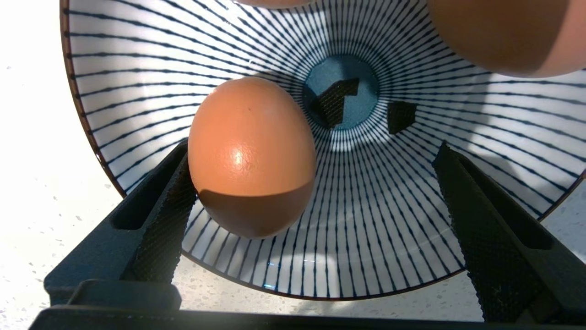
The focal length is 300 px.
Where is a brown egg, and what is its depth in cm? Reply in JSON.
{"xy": [251, 147], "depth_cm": 8.3}
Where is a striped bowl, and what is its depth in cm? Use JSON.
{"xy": [153, 51], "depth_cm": 10.3}
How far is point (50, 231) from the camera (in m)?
0.159
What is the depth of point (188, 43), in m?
0.107
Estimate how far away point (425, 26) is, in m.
0.107
